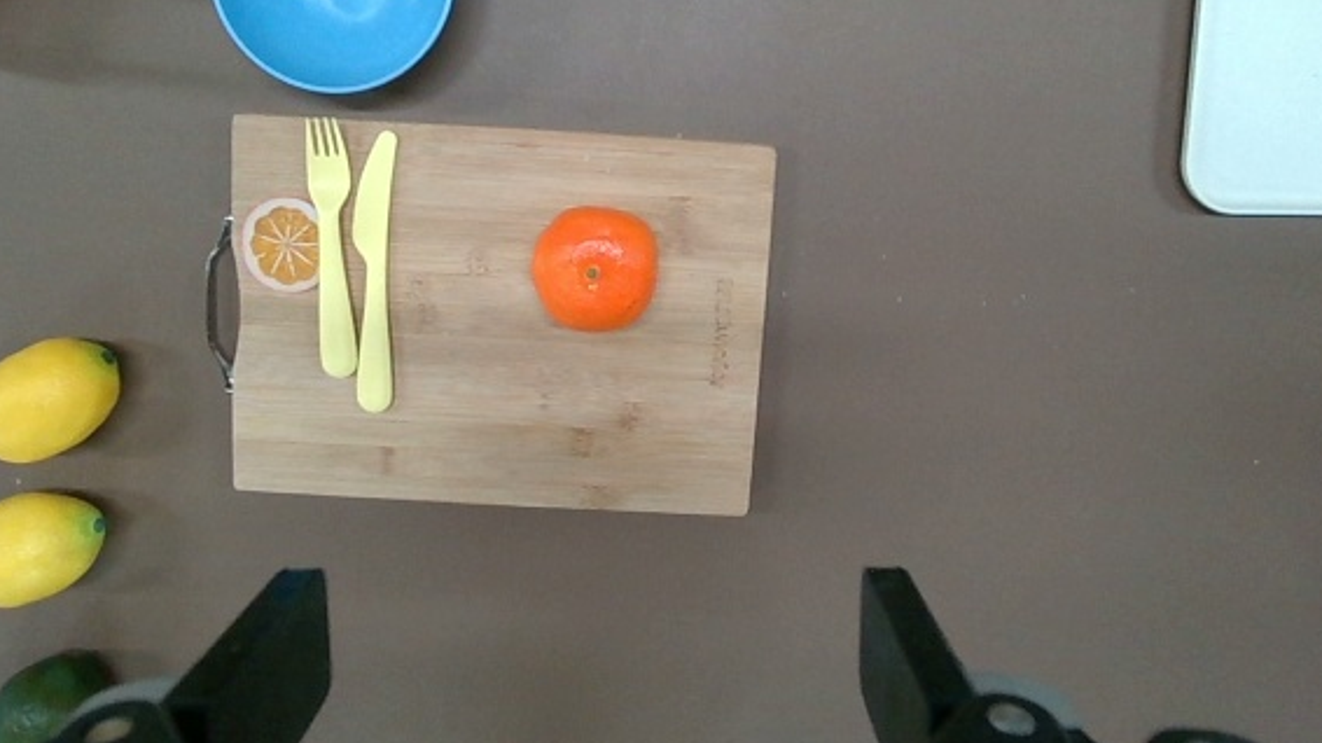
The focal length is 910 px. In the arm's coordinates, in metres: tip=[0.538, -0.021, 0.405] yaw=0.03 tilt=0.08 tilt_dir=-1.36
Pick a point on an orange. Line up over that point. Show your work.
Orange: pixel (596, 253)
Where the gripper would land: (627, 255)
Offset right in the image ≈ -0.018 m
Offset up in the image ≈ 0.002 m
Image right, in the arm's axes = (cos(yaw), sin(yaw)) = (cos(0.03), sin(0.03)) = (1.000, 0.030)
Image up, in the arm's axes = (-sin(yaw), cos(yaw)) = (-0.030, 1.000)
Move = offset right × image right + offset up × image up = -0.018 × (1.000, 0.030) + 0.002 × (-0.030, 1.000) = (-0.018, 0.001) m
Goal = tip + move = (0.538, -0.021) + (-0.018, 0.001) = (0.520, -0.020) m
Length of the move = √((-0.018)² + 0.001²) = 0.018 m
Lined up before the move (within 0.02 m)? 0.018 < 0.02, so yes
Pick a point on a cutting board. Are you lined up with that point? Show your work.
Cutting board: pixel (519, 410)
Where the gripper would land: (627, 255)
Offset right in the image ≈ -0.071 m
Offset up in the image ≈ -0.105 m
Image right, in the arm's axes = (cos(yaw), sin(yaw)) = (cos(0.03), sin(0.03)) = (1.000, 0.030)
Image up, in the arm's axes = (-sin(yaw), cos(yaw)) = (-0.030, 1.000)
Move = offset right × image right + offset up × image up = -0.071 × (1.000, 0.030) + (-0.105) × (-0.030, 1.000) = (-0.068, -0.107) m
Goal = tip + move = (0.538, -0.021) + (-0.068, -0.107) = (0.470, -0.128) m
Length of the move = √((-0.068)² + (-0.107)²) = 0.127 m
Lined up (within 0.02 m)? 0.127 ≥ 0.02, so no
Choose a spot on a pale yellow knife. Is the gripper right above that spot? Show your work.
Pale yellow knife: pixel (374, 195)
Where the gripper would land: (627, 255)
Offset right in the image ≈ -0.153 m
Offset up in the image ≈ 0.032 m
Image right, in the arm's axes = (cos(yaw), sin(yaw)) = (cos(0.03), sin(0.03)) = (1.000, 0.030)
Image up, in the arm's axes = (-sin(yaw), cos(yaw)) = (-0.030, 1.000)
Move = offset right × image right + offset up × image up = -0.153 × (1.000, 0.030) + 0.032 × (-0.030, 1.000) = (-0.154, 0.027) m
Goal = tip + move = (0.538, -0.021) + (-0.154, 0.027) = (0.384, 0.006) m
Length of the move = √((-0.154)² + 0.027²) = 0.156 m
Lined up (within 0.02 m)? 0.156 ≥ 0.02, so no
